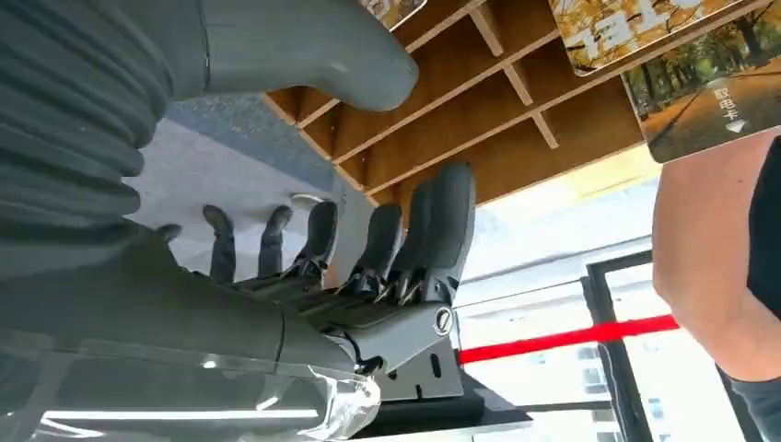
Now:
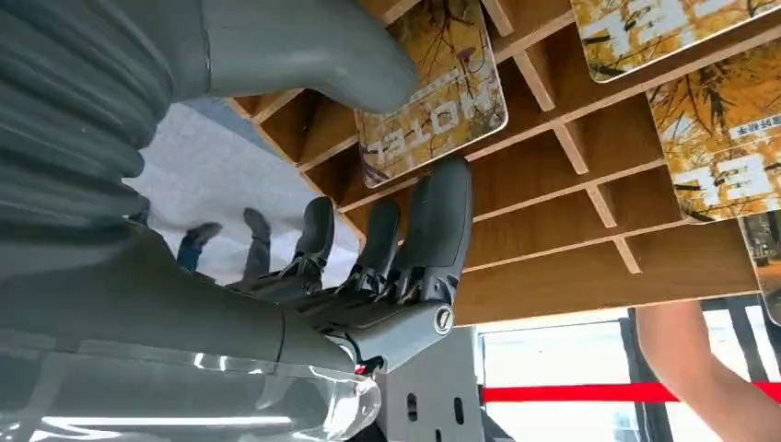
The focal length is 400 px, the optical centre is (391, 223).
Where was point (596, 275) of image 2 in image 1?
[525, 159]
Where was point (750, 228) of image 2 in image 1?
[634, 91]
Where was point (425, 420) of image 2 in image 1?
[405, 378]
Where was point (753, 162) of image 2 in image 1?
[618, 18]
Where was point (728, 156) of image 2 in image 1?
[602, 16]
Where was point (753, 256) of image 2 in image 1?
[638, 113]
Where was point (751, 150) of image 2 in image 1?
[616, 8]
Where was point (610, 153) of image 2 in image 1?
[519, 35]
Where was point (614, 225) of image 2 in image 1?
[531, 102]
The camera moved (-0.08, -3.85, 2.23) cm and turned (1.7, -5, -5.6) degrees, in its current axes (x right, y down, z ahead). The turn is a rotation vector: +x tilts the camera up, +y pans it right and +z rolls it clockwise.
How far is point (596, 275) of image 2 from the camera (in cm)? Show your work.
Same point in image 1: (525, 159)
Lens distortion: small
Without the rotation = (525, 159) rotated by (-1.7, 5, 5.6) degrees = (570, 185)
Parallax in y = 185 − 275 = -90 px
Pixels from centre = 185 − 223 = -38 px
Depth = (focal length × move down − pixels from centre × move ahead) / parallax = (400 × (-3.85) − (-38) × 2.23) / (-90) = (-1540 − (-84.74)) / (-90) = -1455.26 / (-90) = 16.2 cm
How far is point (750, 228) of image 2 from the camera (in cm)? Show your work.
Same point in image 1: (634, 91)
Lens distortion: small
Without the rotation = (634, 91) rotated by (-1.7, 5, 5.6) degrees = (694, 124)
Parallax in y = 124 − 228 = -104 px
Pixels from centre = 124 − 223 = -99 px
Depth = (focal length × move down − pixels from centre × move ahead) / parallax = (400 × (-3.85) − (-99) × 2.23) / (-104) = (-1540 − (-220.77)) / (-104) = -1319.23 / (-104) = 12.7 cm
